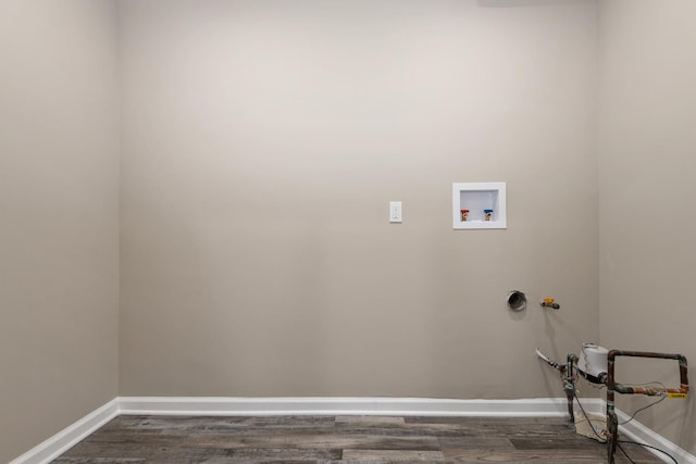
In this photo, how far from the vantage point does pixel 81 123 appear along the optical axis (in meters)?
1.71

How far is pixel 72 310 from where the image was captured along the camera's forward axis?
64.8 inches

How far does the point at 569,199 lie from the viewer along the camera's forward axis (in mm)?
1903

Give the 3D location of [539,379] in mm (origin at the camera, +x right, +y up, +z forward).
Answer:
(1115, -859, 1900)

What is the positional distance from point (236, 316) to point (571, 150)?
7.19ft

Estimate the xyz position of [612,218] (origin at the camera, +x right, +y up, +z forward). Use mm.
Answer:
(1460, 72, 1805)

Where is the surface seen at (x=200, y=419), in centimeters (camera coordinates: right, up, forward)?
(-84, -107, 185)

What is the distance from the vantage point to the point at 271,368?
193 cm

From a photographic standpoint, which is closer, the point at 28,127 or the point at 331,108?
the point at 28,127

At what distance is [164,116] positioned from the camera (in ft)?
6.39

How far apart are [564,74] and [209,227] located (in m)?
2.27

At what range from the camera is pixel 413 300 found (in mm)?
1929

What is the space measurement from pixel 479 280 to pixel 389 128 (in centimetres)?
104

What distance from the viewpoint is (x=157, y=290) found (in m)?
1.94

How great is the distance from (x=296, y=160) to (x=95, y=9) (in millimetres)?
1360

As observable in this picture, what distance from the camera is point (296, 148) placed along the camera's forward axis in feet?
6.37

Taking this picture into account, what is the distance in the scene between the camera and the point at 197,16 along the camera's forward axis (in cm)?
194

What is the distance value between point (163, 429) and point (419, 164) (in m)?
2.03

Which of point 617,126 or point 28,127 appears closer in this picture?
point 28,127

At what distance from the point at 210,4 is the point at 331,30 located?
0.73 metres
